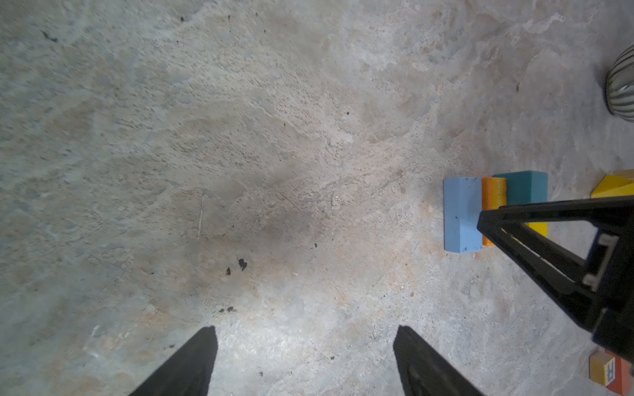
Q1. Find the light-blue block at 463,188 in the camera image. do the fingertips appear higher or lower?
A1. Lower

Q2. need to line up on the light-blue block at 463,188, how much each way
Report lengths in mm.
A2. Right 136 millimetres / up 19 millimetres

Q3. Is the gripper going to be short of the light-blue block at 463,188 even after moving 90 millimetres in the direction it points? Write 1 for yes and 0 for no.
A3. 1

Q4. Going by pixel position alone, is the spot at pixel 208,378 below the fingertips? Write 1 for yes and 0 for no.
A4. 1

